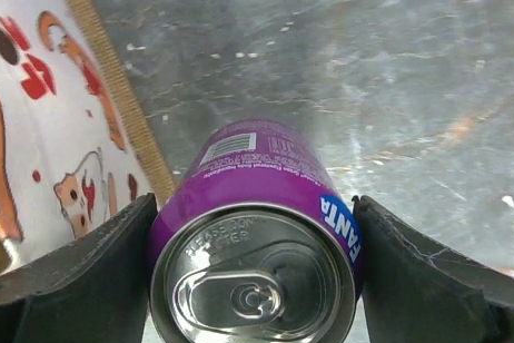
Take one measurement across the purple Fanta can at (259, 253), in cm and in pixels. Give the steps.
True size ≈ 5.7 cm
Opposite edges: (149, 253), (359, 253)
Apparent size = 359 − 149 = 210 px
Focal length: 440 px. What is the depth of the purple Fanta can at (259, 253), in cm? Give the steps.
Depth = focal length × true size ÷ apparent size = 440 × 5.7 ÷ 210 = 11.9 cm
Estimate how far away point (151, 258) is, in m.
0.12
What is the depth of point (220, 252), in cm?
11.2
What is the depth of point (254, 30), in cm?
23.9
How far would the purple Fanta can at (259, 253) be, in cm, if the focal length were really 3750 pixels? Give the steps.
Depth = focal length × true size ÷ apparent size = 3750 × 5.7 ÷ 210 = 101.8 cm
